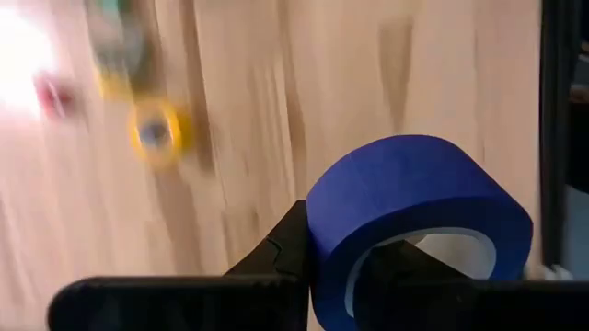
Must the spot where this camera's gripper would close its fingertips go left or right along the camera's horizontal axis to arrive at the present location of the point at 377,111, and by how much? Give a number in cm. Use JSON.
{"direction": "right", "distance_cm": 6.9}

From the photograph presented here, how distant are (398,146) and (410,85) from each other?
229mm

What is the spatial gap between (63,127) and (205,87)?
0.194 meters

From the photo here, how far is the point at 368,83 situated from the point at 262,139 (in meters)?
0.120

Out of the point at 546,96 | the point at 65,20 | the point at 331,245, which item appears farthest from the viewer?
the point at 65,20

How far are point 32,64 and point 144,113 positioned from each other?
17.7 centimetres

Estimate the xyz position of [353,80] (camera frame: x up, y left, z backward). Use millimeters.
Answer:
(85, -56, -289)

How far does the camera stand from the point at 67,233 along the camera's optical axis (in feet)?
1.235

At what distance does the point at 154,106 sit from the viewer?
1.087 feet

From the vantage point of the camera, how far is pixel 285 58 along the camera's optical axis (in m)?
0.298

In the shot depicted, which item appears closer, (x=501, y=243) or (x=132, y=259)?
(x=501, y=243)

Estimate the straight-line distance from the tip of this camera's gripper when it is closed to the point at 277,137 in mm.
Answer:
210

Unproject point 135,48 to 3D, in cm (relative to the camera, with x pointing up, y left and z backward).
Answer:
(12.7, 16.9, -31.2)

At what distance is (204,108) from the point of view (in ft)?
1.055

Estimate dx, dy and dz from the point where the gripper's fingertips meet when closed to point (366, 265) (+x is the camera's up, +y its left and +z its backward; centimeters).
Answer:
(-0.5, -0.7, 3.6)

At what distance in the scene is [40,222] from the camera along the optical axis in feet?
1.253

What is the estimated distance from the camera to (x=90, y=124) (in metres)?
0.350

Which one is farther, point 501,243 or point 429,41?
point 429,41

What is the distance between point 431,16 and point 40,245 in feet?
1.743

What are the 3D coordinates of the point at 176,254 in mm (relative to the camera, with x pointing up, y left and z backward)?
(-102, 142, -352)

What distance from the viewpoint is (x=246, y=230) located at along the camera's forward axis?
332mm

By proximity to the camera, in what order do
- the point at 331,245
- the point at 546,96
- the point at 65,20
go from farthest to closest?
the point at 65,20 > the point at 546,96 > the point at 331,245

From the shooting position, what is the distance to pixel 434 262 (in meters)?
0.064

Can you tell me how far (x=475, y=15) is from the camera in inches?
10.35

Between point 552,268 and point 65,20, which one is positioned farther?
point 65,20

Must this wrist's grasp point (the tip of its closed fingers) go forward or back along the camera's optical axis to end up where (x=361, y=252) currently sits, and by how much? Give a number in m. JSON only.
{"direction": "back", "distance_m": 0.036}

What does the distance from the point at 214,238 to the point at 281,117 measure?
0.516ft
